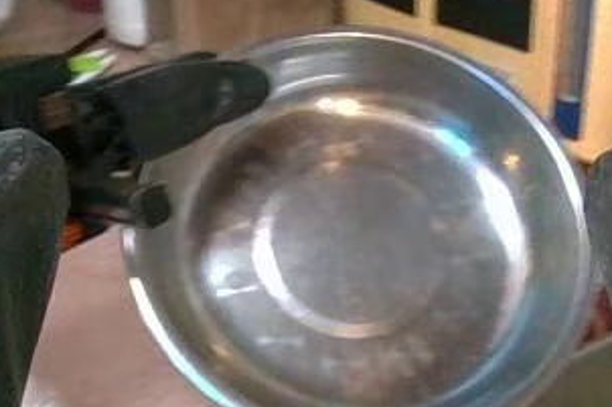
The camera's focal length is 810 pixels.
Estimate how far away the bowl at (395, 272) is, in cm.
29.0
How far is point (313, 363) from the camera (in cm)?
27.7
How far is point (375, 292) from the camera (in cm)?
29.1
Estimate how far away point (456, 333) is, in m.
0.283
